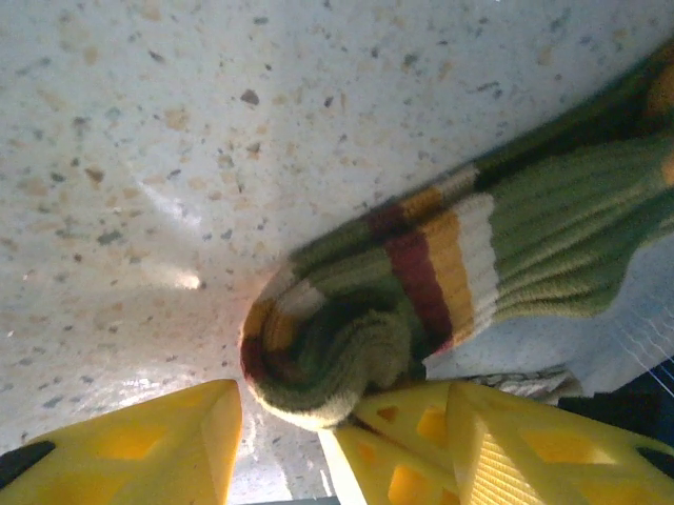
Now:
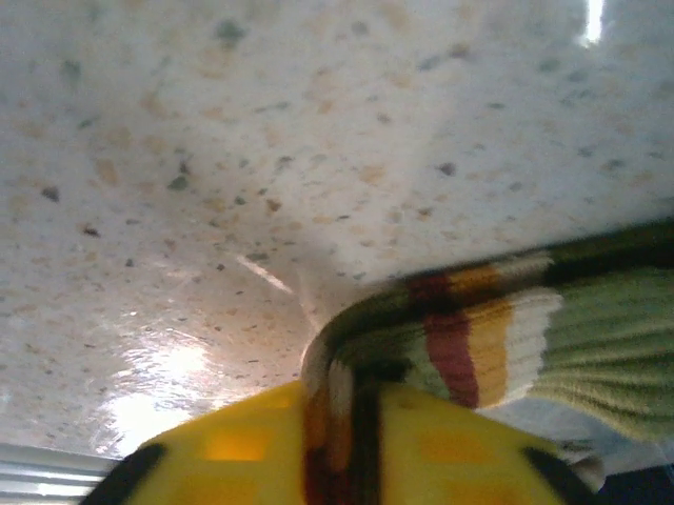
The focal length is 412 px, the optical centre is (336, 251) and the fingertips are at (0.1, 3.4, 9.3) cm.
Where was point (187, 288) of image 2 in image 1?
[55, 291]
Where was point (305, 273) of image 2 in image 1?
[170, 242]
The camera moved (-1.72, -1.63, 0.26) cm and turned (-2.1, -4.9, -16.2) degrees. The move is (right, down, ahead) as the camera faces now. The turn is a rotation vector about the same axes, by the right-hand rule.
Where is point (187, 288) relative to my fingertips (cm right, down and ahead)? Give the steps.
Match in image 1: (55, 291)
Lens distortion: small
Without the rotation = (55, 291) rotated by (2.1, 4.9, 16.2) degrees = (105, 203)
Parallax in y = 203 - 288 = -85 px
Pixels from centre = 203 - 251 = -48 px
Depth = (focal length * move down - pixels from centre * move ahead) / parallax = (412 * (-1.63) - (-48) * 0.26) / (-85) = (-671.56 - (-12.48)) / (-85) = -659.08 / (-85) = 7.8 cm
Right of the camera = (x - centre x) * depth / focal length = (187 - 336) * 7.8 / 412 = -2.8 cm
Down from the camera = (y - centre y) * depth / focal length = (288 - 251) * 7.8 / 412 = 0.7 cm
Offset = (right, down, depth) - fingertips = (-2.8, 0.7, 7.8) - (0.1, 3.4, 9.3) = (-2.9, -2.7, -1.5) cm
Between the fingers? no
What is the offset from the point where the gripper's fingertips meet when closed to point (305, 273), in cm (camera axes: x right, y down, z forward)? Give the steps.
Match in image 1: (170, 242)
Lens distortion: small
Without the rotation = (170, 242) rotated by (2.1, 4.9, 16.2) degrees = (220, 188)
Parallax in x = 220 - 305 = -85 px
Pixels from centre = 220 - 336 = -116 px
Depth = (focal length * move right - pixels from centre * move ahead) / parallax = (412 * (-1.72) - (-116) * 0.26) / (-85) = (-708.64 - (-30.16)) / (-85) = -678.48 / (-85) = 8.0 cm
Right of the camera = (x - centre x) * depth / focal length = (305 - 336) * 8.0 / 412 = -0.6 cm
Down from the camera = (y - centre y) * depth / focal length = (273 - 251) * 8.0 / 412 = 0.4 cm
Offset = (right, down, depth) - fingertips = (-0.6, 0.4, 8.0) - (0.1, 3.4, 9.3) = (-0.7, -3.0, -1.3) cm
Between the fingers? no
